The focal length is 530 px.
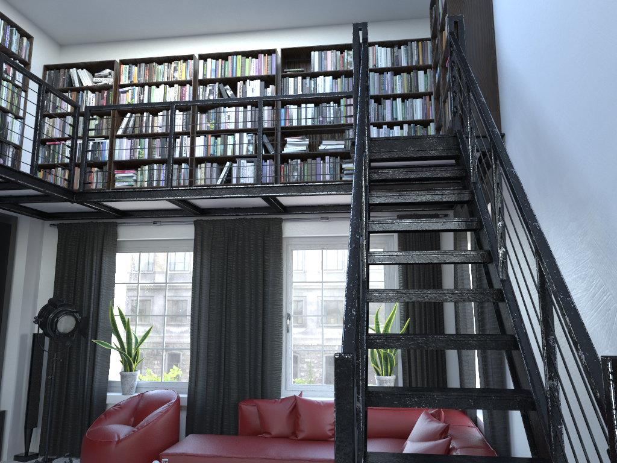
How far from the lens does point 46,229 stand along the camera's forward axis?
591 cm

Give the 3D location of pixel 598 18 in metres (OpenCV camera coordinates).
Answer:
(1.00, -0.66, 1.84)

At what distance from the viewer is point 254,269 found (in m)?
5.40

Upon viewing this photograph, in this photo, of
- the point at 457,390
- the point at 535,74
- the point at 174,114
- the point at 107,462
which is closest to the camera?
the point at 457,390

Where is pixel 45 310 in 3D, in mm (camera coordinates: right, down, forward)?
(-2422, 927, 4917)

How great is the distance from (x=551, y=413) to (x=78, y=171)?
5329 mm

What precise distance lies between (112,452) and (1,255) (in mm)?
2380

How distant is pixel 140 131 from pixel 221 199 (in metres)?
1.30

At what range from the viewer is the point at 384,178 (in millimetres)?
3037

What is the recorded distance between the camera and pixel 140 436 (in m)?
4.45

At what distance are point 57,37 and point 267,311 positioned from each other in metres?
3.96

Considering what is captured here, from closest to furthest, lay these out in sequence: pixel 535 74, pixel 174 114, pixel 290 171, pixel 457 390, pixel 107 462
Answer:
pixel 457 390 → pixel 535 74 → pixel 107 462 → pixel 174 114 → pixel 290 171

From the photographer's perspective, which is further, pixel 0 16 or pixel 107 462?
pixel 0 16

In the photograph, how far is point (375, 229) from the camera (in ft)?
8.61

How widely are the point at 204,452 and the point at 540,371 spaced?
9.05 ft

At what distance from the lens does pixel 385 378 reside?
16.5 feet

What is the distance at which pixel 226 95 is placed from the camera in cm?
562

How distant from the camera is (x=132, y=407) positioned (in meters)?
5.04

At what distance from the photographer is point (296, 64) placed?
583 cm

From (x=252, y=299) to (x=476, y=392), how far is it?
12.4 feet

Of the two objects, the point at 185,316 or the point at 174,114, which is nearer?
the point at 174,114

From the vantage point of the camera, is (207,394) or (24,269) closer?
(207,394)

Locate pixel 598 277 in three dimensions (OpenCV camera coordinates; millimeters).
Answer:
(1032, 238, 1899)
